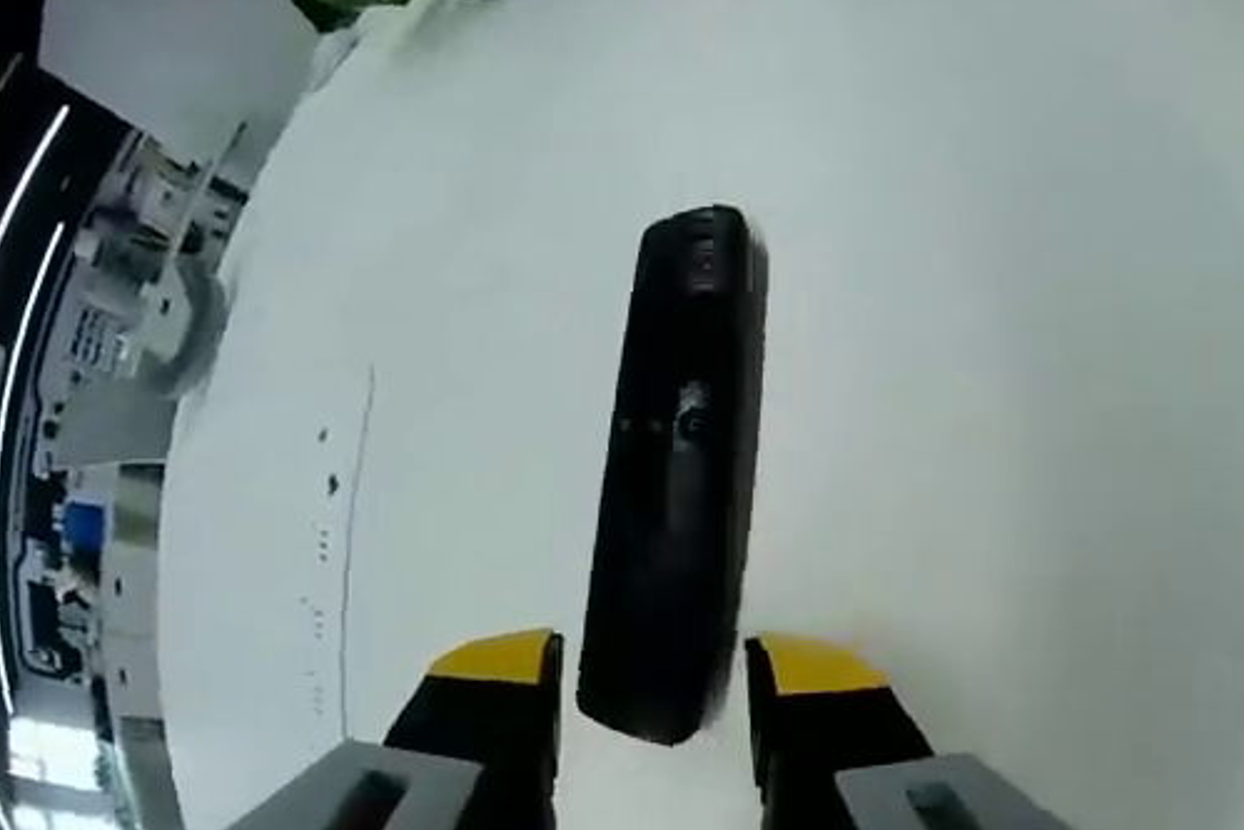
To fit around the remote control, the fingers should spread 0.040 metres.
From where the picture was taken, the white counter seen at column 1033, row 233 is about 0.123 metres away.
